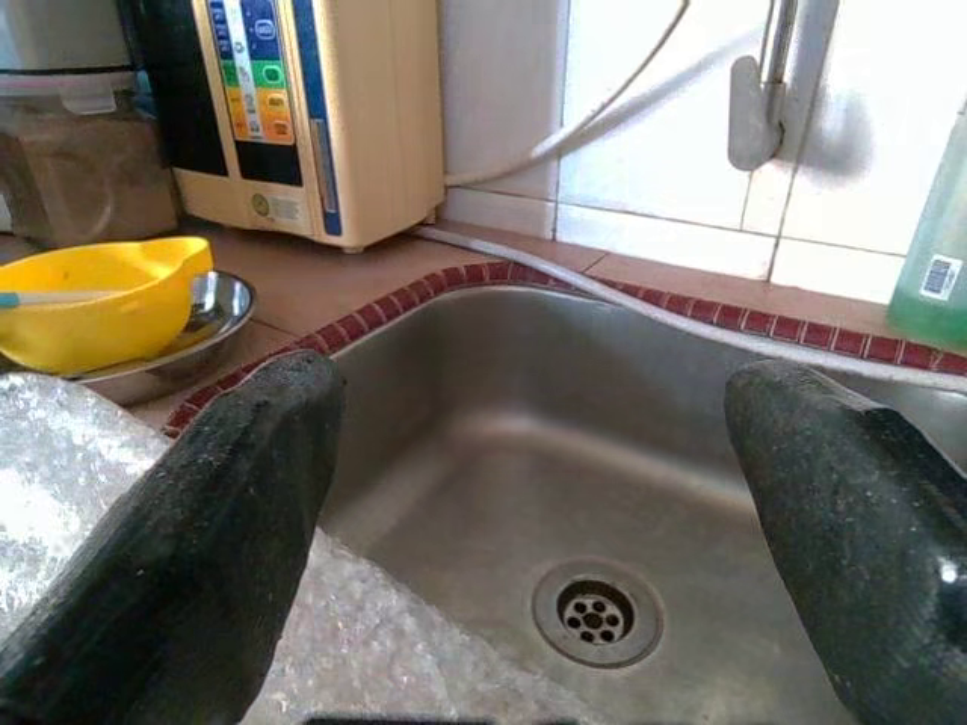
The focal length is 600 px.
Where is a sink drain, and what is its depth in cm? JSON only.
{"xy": [599, 615], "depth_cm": 40.4}
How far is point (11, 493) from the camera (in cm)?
21.8
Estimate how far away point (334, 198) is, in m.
0.47
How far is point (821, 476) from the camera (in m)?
0.07
